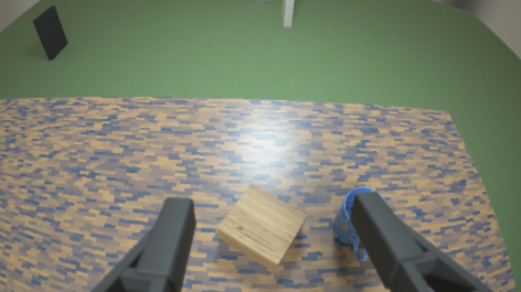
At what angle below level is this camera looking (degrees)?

51 deg

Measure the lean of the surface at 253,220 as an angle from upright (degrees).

90 deg

